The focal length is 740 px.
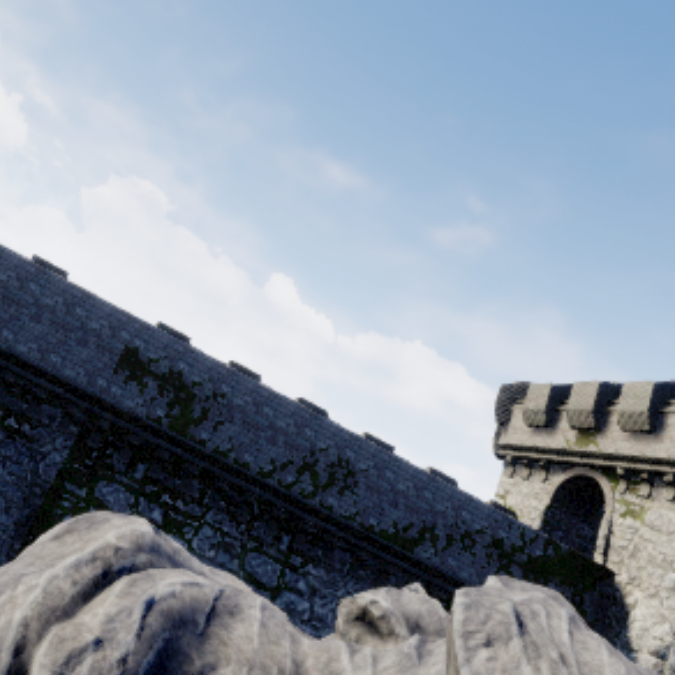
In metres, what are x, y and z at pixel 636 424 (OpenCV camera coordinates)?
(10.32, 2.75, 29.38)

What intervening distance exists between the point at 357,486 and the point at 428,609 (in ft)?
65.4

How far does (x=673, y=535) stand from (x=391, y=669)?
26.3 m

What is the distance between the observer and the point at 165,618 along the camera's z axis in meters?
3.21

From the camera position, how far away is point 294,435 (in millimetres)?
23605

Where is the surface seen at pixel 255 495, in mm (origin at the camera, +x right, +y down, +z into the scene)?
(-2640, 4543, 23041)

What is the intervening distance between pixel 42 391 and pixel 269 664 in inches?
736

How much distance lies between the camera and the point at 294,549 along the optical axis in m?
23.9

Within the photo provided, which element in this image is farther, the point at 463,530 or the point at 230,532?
the point at 463,530

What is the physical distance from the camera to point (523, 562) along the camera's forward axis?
27.0 metres

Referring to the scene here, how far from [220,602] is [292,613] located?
21.1m

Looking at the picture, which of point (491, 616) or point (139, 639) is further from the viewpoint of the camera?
point (139, 639)

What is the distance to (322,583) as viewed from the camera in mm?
24225

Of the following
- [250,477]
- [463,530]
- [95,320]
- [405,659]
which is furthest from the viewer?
[463,530]

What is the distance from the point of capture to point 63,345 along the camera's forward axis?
808 inches

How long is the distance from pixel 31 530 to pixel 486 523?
14.4 m

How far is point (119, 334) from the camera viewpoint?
2129cm

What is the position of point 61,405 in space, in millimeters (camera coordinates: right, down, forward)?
(-8012, 1920, 20907)

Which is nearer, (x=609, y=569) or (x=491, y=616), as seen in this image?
(x=491, y=616)

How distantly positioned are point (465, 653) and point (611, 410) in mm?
30250

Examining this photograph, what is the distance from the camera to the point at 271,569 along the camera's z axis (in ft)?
77.1

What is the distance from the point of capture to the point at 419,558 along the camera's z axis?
25.2 meters

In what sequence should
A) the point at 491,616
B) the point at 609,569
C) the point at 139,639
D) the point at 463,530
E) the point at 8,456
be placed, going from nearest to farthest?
the point at 491,616
the point at 139,639
the point at 8,456
the point at 463,530
the point at 609,569
